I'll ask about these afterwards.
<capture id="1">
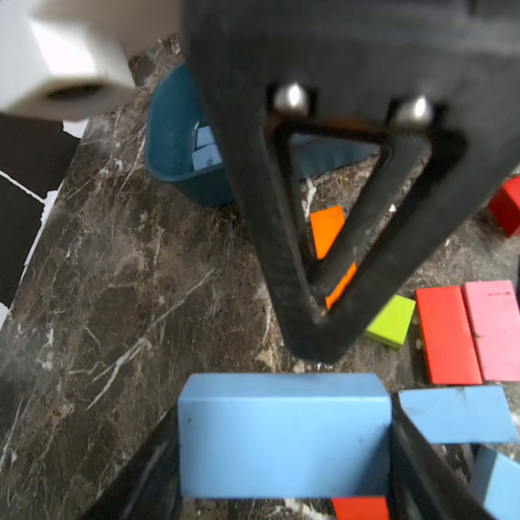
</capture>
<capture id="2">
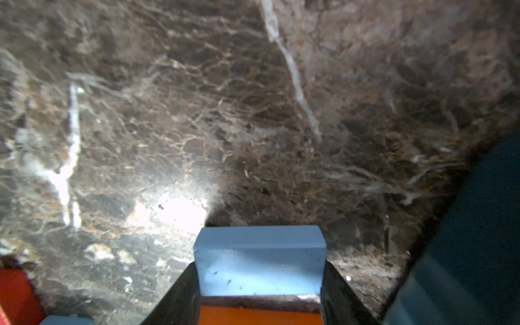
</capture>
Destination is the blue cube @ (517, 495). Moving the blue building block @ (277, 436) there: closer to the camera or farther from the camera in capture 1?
farther
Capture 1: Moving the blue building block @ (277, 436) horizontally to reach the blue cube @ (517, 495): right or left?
right
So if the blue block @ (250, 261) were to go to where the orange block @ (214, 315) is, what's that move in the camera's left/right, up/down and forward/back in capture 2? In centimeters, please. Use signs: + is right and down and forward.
-2.3, 4.3, 2.6
